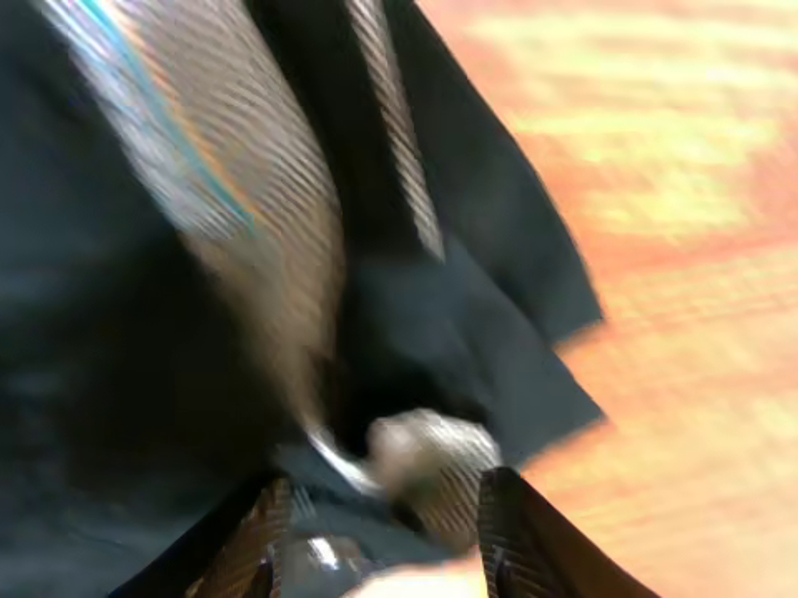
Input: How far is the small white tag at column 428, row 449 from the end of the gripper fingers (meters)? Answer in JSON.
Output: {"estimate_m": 0.054}
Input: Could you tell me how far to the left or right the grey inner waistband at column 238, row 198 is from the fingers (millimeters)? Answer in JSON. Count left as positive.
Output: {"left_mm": 33}
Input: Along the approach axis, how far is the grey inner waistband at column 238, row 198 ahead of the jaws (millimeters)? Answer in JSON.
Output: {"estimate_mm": 48}
